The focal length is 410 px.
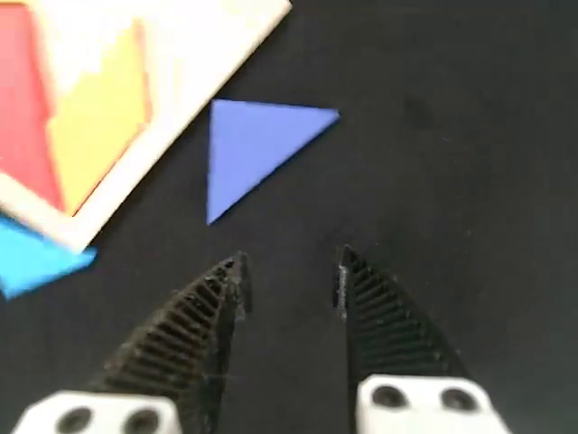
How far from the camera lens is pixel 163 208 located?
172mm

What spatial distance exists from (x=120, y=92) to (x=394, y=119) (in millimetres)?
112

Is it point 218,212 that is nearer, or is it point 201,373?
point 201,373

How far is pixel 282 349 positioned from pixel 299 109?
11.8cm

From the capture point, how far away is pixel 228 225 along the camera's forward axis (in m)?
0.18

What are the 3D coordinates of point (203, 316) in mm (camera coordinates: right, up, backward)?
(-20, -26, -100)

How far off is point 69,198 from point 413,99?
14.7 cm

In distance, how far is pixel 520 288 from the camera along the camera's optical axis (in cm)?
22.5

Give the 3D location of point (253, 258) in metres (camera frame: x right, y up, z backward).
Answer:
(-0.014, -0.022, -0.188)

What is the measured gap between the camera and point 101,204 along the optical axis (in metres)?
0.17

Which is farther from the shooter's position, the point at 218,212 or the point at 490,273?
the point at 490,273

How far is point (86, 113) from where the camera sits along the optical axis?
0.15m

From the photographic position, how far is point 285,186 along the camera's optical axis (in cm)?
18.0

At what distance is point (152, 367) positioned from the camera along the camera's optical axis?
0.280 feet

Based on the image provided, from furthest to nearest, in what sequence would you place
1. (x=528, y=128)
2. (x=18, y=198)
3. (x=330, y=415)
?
(x=330, y=415) > (x=528, y=128) > (x=18, y=198)

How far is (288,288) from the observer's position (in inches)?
7.74

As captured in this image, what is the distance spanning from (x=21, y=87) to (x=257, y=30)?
0.09 meters

